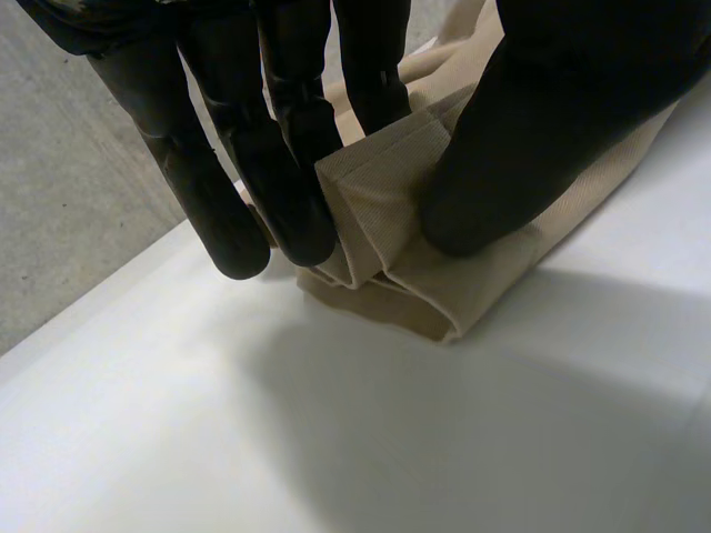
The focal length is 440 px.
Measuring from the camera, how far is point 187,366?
282mm

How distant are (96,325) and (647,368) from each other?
413mm

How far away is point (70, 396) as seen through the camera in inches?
12.14

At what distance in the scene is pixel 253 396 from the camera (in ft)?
0.761

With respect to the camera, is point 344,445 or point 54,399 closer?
point 344,445

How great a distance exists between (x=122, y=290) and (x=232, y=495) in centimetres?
31.6

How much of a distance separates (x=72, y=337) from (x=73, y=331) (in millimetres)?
10

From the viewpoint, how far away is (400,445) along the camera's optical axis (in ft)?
0.560

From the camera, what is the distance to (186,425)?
0.236 m

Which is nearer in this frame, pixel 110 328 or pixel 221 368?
pixel 221 368

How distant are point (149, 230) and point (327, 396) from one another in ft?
1.313

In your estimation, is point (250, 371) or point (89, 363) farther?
point (89, 363)

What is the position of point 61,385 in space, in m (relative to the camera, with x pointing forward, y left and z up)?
(0.326, 0.222, -0.087)

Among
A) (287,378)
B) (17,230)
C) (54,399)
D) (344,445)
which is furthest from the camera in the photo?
(17,230)

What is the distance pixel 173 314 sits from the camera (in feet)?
1.139

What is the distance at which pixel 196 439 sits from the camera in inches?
8.84

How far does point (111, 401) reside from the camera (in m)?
0.283

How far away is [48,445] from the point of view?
27.1 cm

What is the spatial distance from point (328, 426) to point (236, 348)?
10.6cm

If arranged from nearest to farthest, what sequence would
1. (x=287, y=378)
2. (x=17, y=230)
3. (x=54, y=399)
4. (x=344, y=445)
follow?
(x=344, y=445)
(x=287, y=378)
(x=54, y=399)
(x=17, y=230)

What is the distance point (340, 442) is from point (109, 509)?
0.123 meters

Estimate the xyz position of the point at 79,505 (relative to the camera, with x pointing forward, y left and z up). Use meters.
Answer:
(0.219, 0.141, -0.120)

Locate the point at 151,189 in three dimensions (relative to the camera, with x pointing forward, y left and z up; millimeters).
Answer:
(514, 243, 96)
